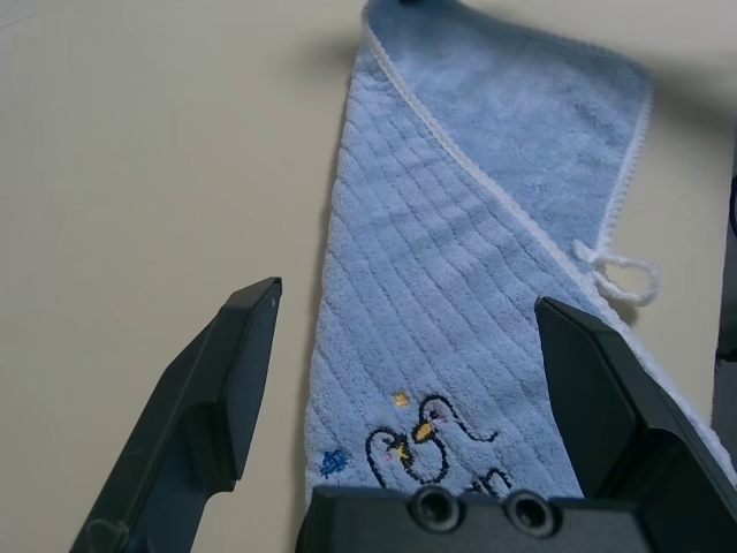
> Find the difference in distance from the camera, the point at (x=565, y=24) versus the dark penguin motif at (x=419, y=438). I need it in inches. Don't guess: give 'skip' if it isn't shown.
5.7
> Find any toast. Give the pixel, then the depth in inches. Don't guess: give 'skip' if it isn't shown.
skip
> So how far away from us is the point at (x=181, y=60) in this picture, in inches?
14.3
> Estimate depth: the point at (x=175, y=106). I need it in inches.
13.2
